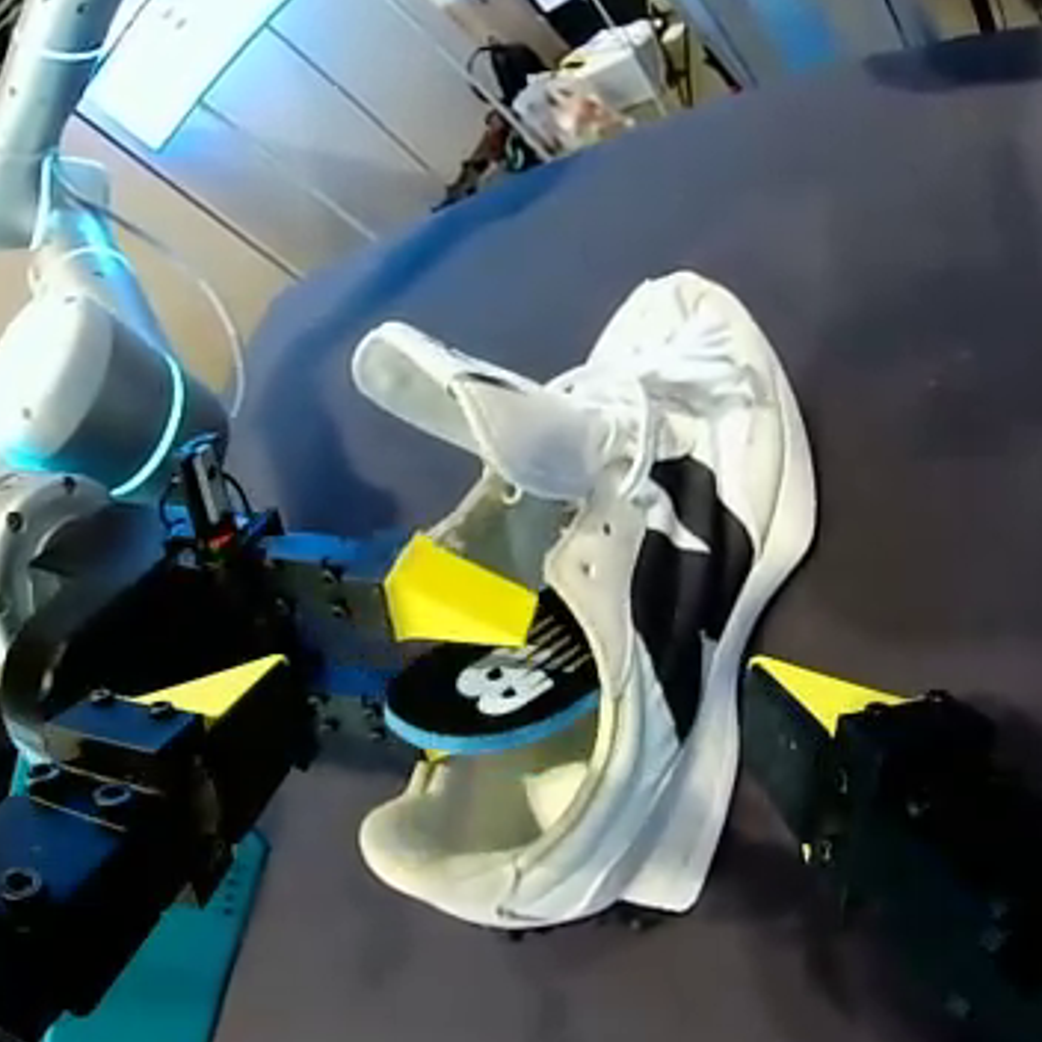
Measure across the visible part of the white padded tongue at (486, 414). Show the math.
True size ≈ 8.1 cm
Edges: (357, 350), (600, 471)
Size in pixels = sqrt((600 - 357)^2 + (471 - 350)^2) = 271 px
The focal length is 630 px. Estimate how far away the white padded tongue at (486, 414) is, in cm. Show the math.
Distance from the camera = focal length * true size / size in pixels = 630 * 8.1 / 271 = 18.8 cm
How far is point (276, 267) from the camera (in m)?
2.144
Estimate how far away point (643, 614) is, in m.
0.180
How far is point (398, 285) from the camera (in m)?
0.656
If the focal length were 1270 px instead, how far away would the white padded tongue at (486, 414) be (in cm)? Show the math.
Distance from the camera = focal length * true size / size in pixels = 1270 * 8.1 / 271 = 38.0 cm
